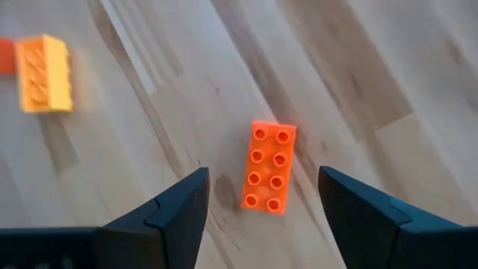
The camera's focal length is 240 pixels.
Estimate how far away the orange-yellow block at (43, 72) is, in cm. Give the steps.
Actual size: about 6.6 cm
Edges: (40, 36), (47, 112)
Size in pixels = sqrt((47 - 40)^2 + (112 - 36)^2) = 76 px
Depth = focal length * actual size / size in pixels = 240 * 6.6 / 76 = 20.8 cm
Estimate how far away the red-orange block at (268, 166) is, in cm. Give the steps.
Actual size: about 6.3 cm
Edges: (263, 211), (274, 123)
Size in pixels = sqrt((274 - 263)^2 + (211 - 123)^2) = 89 px
Depth = focal length * actual size / size in pixels = 240 * 6.3 / 89 = 17.0 cm
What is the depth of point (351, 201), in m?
0.078
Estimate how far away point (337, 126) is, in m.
0.184
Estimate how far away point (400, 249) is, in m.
0.058
